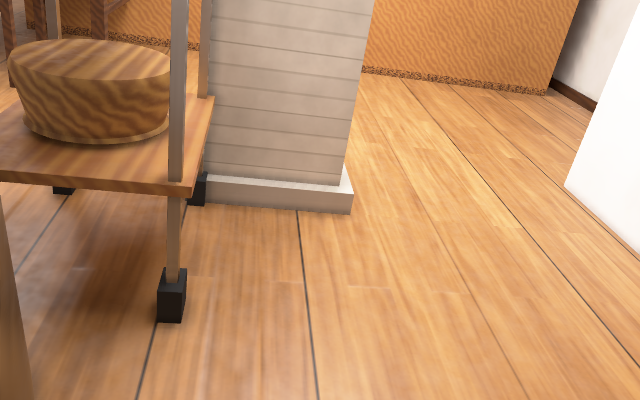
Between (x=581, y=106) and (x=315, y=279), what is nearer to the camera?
(x=315, y=279)

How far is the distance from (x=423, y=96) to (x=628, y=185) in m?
1.712

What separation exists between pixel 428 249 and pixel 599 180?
0.997 meters

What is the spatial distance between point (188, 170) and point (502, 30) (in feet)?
11.003

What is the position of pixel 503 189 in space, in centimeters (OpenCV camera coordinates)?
(83.7, -4.8, 238.3)

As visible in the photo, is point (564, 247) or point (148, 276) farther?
point (564, 247)

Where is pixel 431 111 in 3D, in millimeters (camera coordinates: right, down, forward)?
(706, -560, 3309)

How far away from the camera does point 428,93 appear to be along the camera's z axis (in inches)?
145.33

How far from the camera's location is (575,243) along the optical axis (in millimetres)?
2024

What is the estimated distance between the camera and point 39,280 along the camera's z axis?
1.373 meters

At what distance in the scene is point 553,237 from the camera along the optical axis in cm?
204.0

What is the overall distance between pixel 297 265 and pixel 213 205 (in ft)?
1.421

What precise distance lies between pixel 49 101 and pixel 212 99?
58.4cm

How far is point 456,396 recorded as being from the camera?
4.072ft

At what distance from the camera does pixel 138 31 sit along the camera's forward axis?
11.941ft

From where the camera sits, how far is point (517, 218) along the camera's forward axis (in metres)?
2.140

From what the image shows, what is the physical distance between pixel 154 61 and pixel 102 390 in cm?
81.0

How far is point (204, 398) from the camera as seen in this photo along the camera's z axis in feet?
3.694

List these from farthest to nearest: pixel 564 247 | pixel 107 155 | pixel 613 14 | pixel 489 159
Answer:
pixel 613 14 > pixel 489 159 > pixel 564 247 > pixel 107 155

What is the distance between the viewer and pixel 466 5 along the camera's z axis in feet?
12.367

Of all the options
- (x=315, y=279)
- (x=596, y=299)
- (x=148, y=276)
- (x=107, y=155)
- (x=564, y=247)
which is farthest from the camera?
(x=564, y=247)

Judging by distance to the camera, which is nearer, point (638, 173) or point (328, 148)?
point (328, 148)

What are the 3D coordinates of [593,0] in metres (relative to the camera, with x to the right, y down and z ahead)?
(2.125, -1.550, 4.062)
